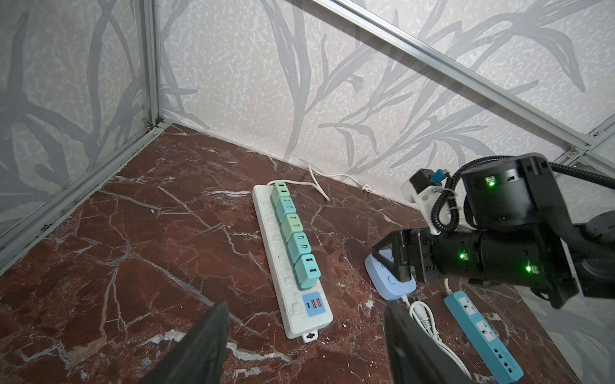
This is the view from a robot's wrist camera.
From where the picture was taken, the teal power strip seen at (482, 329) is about 466 mm away.
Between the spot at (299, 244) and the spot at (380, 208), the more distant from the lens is the spot at (380, 208).
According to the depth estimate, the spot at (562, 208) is 193 mm from the camera.
